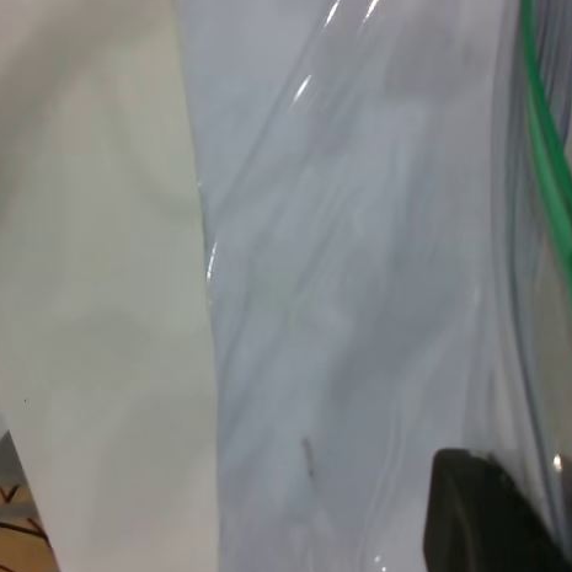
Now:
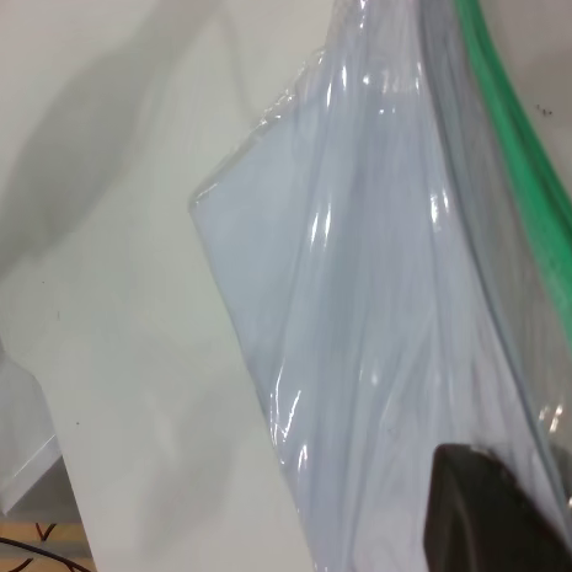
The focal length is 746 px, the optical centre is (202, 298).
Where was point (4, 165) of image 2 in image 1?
out of view
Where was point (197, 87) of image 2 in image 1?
[137, 16]
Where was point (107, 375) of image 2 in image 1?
[54, 346]
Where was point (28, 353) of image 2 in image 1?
out of view
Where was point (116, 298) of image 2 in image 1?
[59, 260]
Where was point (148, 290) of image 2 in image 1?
[94, 251]
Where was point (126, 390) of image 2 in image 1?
[75, 362]
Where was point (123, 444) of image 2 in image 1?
[75, 422]
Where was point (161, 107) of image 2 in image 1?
[98, 41]
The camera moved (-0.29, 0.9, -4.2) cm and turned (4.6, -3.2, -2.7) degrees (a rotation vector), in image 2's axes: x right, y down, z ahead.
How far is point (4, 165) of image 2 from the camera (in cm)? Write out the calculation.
Match in image 1: out of view, so can't triangulate
Estimated depth ≈ 61.6 cm
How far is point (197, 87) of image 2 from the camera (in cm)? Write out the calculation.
Match in image 1: (137, 16)
Lens distortion: small
Corrected for the turn = (137, 16) rotated by (-4.6, 3.2, 2.7) degrees = (192, 82)
Disparity in x = 192 - 197 = -5 px, too small to triangulate
Estimated depth ≈ 45.5 cm
